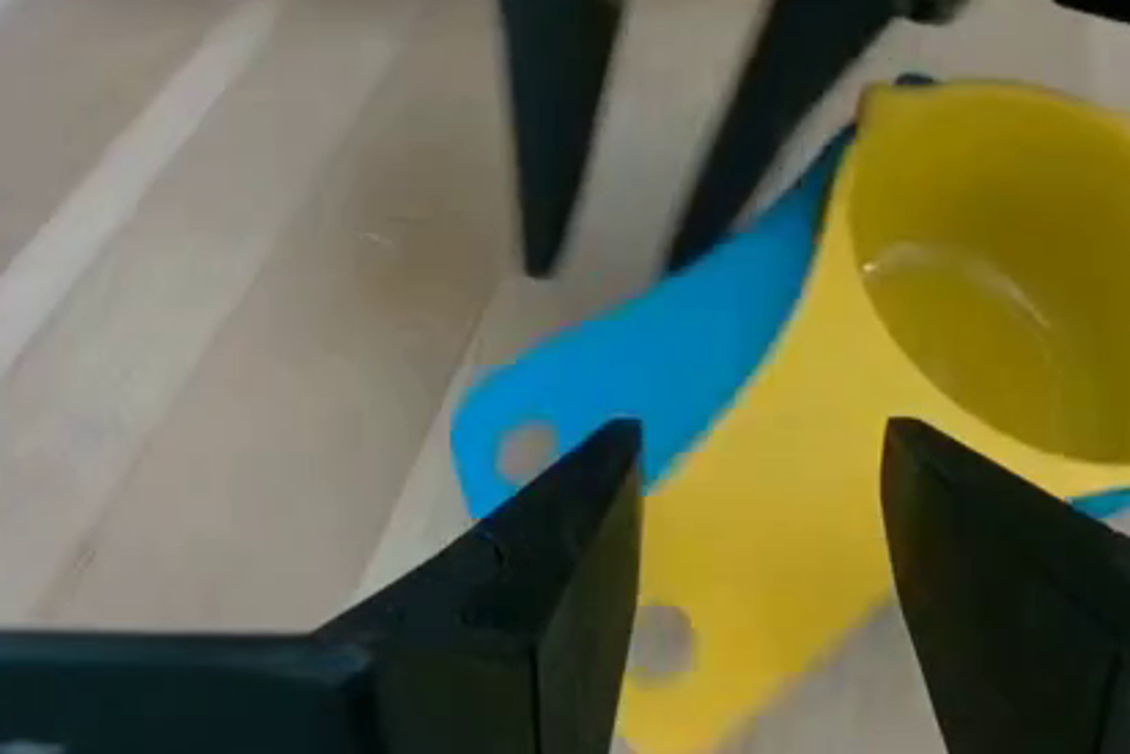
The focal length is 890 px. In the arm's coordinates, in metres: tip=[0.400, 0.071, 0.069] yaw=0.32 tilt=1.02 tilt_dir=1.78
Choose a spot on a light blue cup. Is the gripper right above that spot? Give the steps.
Light blue cup: at (645, 355)
Spot straight below the gripper: (725, 518)
Gap right in the picture ≈ -0.011 m
Gap up in the picture ≈ 0.026 m
Picture right, in the arm's axes = (cos(yaw), sin(yaw)) = (cos(0.32), sin(0.32)) = (0.949, 0.315)
Picture up, in the arm's axes = (-sin(yaw), cos(yaw)) = (-0.315, 0.949)
Move = gap right × picture right + gap up × picture up = -0.011 × (0.949, 0.315) + 0.026 × (-0.315, 0.949) = (-0.019, 0.021) m
Target = tip + move = (0.400, 0.071) + (-0.019, 0.021) = (0.381, 0.092) m
Distance to move = √((-0.019)² + 0.021²) = 0.028 m
Lined up (within 0.02 m)? 0.028 ≥ 0.02, so no
